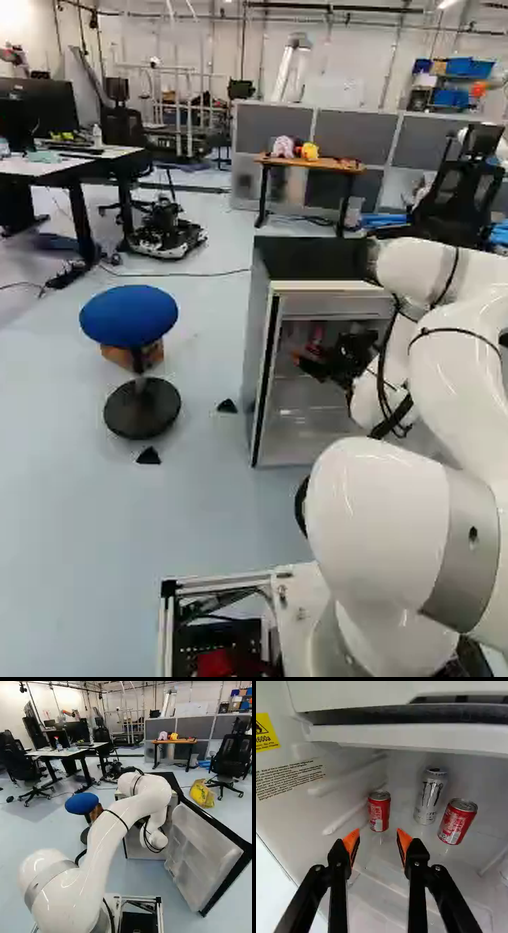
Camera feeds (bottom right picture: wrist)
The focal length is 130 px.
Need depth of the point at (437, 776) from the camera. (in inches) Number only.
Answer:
11.7
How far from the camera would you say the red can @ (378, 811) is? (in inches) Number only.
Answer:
12.0
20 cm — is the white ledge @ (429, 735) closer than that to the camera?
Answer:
yes
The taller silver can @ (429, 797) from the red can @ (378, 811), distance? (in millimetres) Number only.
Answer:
134
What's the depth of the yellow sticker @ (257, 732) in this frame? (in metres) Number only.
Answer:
0.117
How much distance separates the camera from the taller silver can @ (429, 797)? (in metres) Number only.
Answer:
0.320
